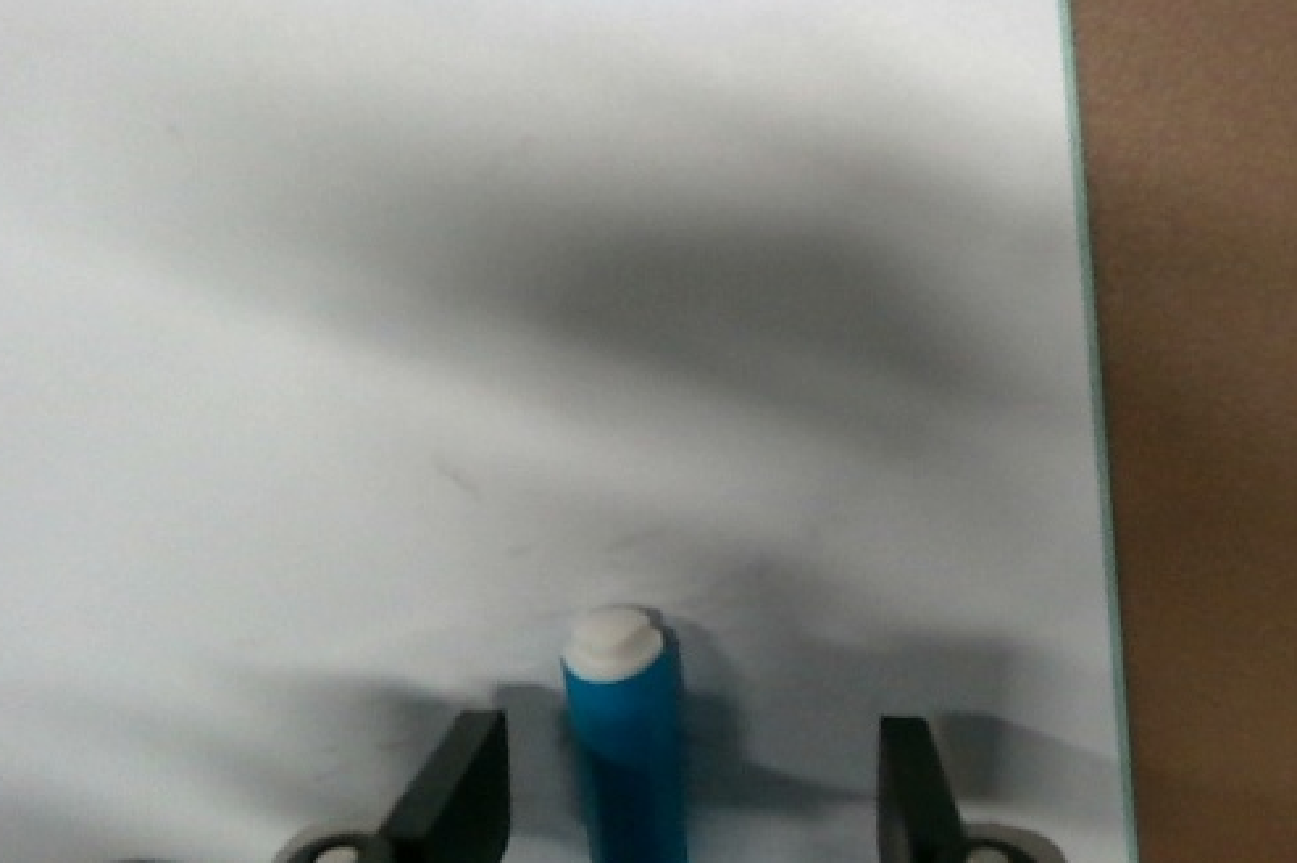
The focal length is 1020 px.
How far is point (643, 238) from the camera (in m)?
0.15
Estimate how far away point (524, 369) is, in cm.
15.3
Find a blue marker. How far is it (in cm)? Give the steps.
Position in the image: (616, 659)
Edges: (587, 821), (682, 814)
Apparent size = sqrt((682 - 587)^2 + (821 - 814)^2) = 95 px
Real size ≈ 1.4 cm
Distance = focal length * real size / apparent size = 1020 * 1.4 / 95 = 15.0 cm
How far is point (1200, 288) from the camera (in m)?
0.15
